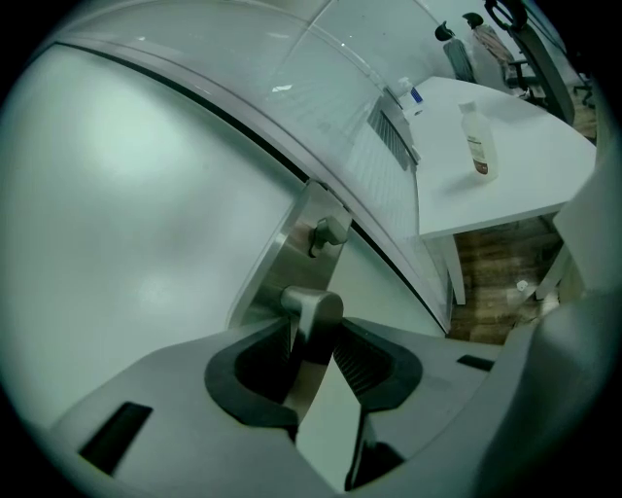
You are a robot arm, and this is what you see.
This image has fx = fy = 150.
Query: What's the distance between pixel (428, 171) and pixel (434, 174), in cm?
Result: About 3.6cm
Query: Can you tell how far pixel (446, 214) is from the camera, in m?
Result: About 0.278m
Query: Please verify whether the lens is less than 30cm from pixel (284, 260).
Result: Yes
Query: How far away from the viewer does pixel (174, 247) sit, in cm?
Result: About 10.0cm
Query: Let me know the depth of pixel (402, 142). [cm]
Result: About 37.9cm
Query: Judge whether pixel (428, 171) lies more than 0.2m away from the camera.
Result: Yes
